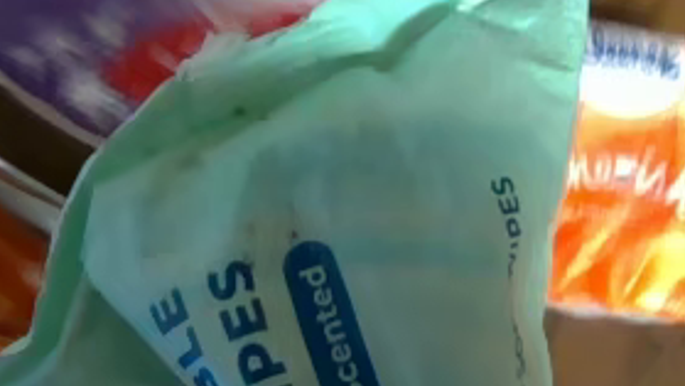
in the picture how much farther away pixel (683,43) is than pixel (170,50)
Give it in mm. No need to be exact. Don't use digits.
Thirty-nine millimetres
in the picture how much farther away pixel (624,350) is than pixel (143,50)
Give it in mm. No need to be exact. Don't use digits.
Fifty millimetres
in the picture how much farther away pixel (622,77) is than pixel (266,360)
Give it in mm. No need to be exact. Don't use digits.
One hundred twenty-six millimetres
